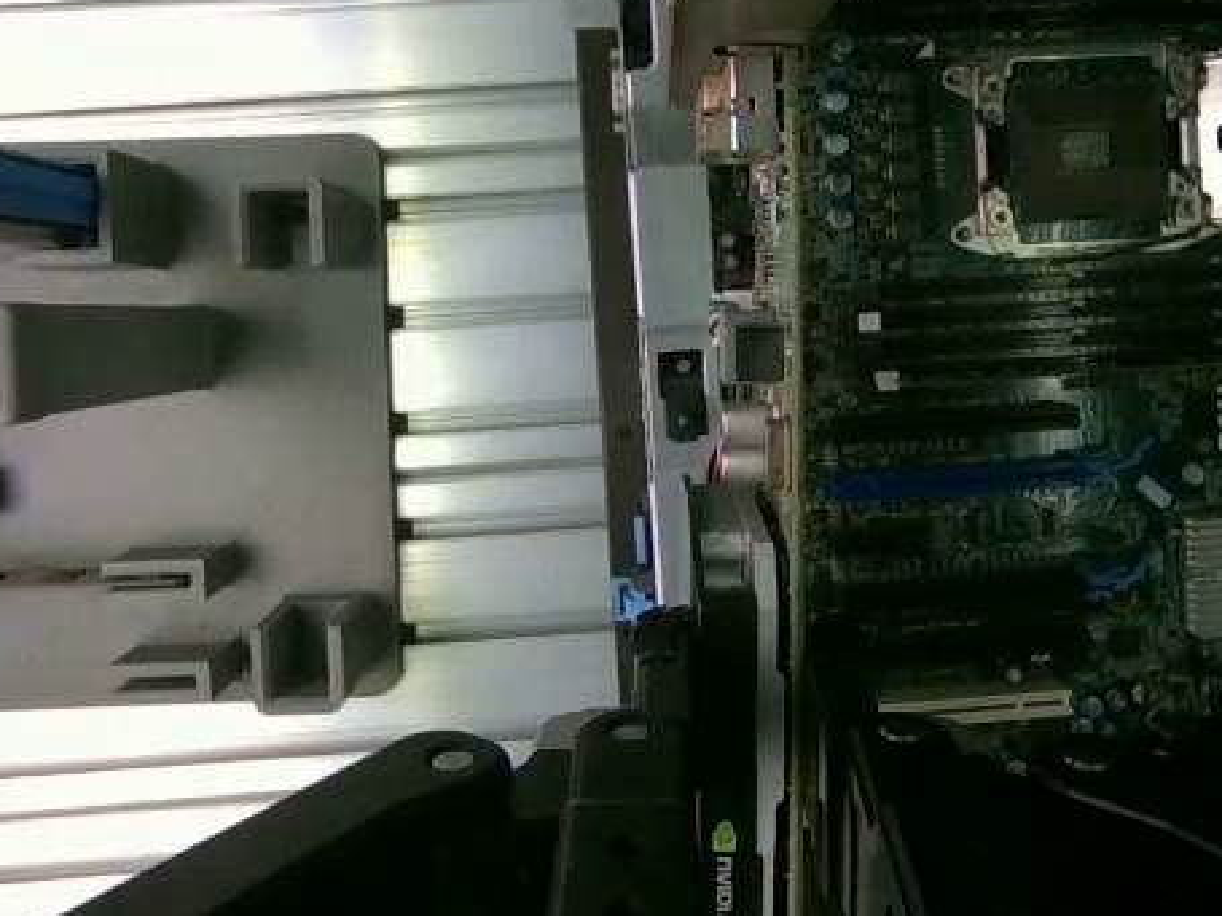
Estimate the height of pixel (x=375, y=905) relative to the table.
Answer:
308 mm
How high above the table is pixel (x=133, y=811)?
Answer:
0 mm
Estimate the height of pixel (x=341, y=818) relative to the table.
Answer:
307 mm
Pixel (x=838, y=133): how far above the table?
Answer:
20 mm
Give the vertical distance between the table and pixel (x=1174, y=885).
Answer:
308 mm
